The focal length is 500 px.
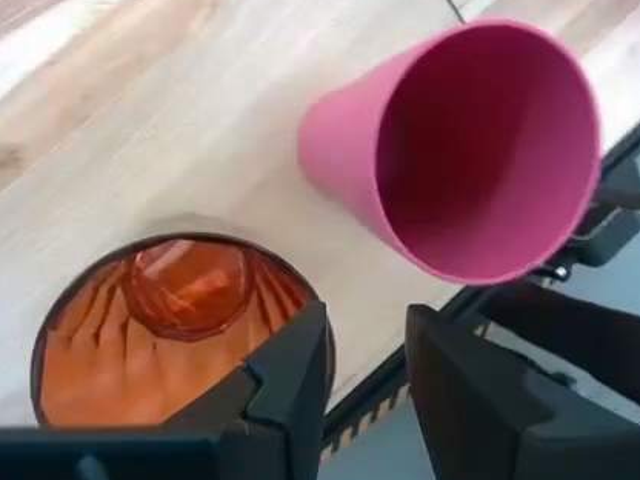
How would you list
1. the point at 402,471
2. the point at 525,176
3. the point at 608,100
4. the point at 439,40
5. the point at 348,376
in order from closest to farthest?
the point at 439,40
the point at 525,176
the point at 348,376
the point at 608,100
the point at 402,471

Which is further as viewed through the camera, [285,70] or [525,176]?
[285,70]

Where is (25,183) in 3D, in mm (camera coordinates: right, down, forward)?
(-141, -27, 238)

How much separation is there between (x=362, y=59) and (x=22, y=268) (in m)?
0.204

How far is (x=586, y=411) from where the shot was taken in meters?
0.061

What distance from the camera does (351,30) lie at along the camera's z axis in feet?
0.851

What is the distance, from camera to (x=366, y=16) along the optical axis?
0.260 metres

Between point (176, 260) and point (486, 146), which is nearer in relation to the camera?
point (486, 146)

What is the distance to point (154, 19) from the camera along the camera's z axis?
27.7 centimetres

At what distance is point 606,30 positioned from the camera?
1.152 feet

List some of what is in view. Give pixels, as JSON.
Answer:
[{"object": "orange patterned tumbler", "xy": [173, 342]}]

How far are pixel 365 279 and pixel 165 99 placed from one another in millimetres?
149

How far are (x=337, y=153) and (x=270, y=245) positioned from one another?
0.365 feet

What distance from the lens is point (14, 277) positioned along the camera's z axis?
247mm

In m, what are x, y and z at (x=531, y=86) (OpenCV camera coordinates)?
(0.068, -0.049, 0.160)

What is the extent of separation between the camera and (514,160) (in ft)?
0.597

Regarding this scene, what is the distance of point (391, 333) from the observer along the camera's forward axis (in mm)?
315
